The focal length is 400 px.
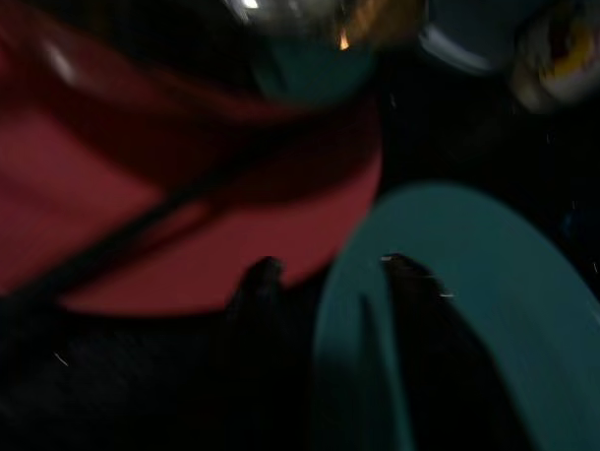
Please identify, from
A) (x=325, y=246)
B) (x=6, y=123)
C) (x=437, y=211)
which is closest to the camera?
(x=6, y=123)

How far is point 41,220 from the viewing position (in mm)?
111

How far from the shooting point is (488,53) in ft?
0.986

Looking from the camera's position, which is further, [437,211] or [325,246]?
[437,211]

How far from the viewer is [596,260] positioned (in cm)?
28.7

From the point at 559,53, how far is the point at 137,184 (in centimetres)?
32.8

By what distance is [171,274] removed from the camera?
0.120 meters

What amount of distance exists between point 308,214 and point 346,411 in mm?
70

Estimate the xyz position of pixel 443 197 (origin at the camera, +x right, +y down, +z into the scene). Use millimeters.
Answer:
(71, -14, 199)

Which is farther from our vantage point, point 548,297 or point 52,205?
point 548,297

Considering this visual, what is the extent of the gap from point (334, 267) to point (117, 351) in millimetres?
74

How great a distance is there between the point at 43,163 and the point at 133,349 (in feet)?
0.196

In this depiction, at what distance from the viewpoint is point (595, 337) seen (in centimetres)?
22.1

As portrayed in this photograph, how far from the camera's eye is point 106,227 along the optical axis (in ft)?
0.395

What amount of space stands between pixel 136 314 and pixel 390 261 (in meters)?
0.073

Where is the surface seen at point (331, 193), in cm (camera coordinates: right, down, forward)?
(1.3, -1.3, 16.5)

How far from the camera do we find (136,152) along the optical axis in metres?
0.134

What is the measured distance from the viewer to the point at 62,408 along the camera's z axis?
0.104 meters

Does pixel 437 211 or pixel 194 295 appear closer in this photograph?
pixel 194 295

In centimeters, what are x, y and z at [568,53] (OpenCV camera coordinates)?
(20.3, -13.0, 29.9)

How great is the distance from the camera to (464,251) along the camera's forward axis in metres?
0.190

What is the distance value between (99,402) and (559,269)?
23.1 centimetres

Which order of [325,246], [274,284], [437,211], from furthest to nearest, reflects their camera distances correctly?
[437,211] → [325,246] → [274,284]
